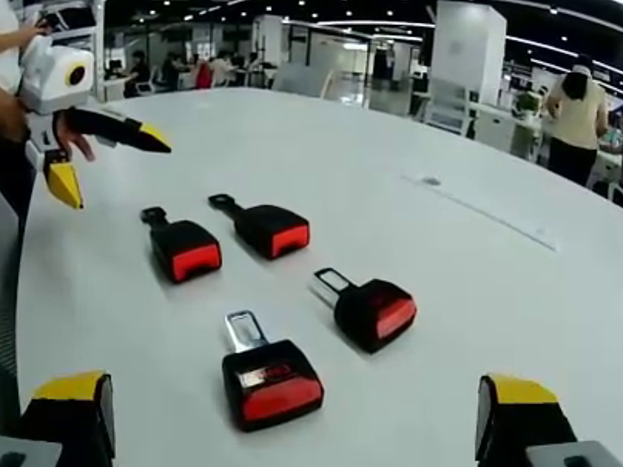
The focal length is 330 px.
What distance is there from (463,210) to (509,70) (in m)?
7.096

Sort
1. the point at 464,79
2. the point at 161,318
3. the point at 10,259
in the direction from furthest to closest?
1. the point at 464,79
2. the point at 10,259
3. the point at 161,318

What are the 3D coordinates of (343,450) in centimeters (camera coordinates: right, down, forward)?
(2.1, 12.4, 15.7)

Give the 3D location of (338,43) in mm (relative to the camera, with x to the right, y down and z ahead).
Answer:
(616, -3824, 5810)

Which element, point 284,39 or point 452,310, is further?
point 284,39

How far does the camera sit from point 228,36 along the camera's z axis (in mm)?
5930

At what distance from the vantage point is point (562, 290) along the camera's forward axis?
31.7 cm

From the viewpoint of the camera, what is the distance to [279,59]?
586.7 cm

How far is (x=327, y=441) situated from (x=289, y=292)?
14.3 cm

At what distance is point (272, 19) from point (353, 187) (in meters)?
6.864

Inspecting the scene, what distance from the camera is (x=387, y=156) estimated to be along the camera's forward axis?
73.1 cm

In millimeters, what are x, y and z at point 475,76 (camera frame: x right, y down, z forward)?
(2433, -2280, 3942)

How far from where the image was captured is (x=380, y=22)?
5669 mm

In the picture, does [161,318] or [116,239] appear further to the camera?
[116,239]

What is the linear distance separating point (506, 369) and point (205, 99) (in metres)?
1.451

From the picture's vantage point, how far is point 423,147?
0.879m

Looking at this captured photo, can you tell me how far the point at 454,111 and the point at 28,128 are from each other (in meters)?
4.572

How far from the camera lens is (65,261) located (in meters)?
0.279

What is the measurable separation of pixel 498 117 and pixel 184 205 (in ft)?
13.191

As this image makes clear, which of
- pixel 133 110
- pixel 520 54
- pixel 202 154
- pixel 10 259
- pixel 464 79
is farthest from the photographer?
pixel 520 54

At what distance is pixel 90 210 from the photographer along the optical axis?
0.384 metres

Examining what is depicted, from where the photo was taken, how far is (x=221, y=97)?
54.02 inches

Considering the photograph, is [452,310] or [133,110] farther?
[133,110]
